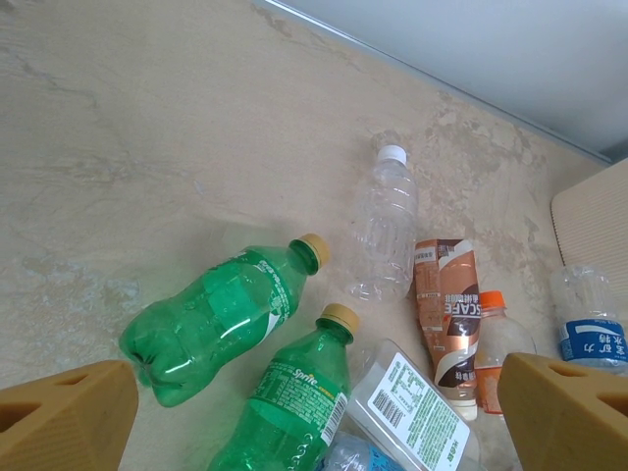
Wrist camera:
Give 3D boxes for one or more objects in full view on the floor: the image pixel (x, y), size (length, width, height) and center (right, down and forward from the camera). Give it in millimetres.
clear plastic bottle: [378, 264]; [162, 52, 62]; [58, -19, 365] mm

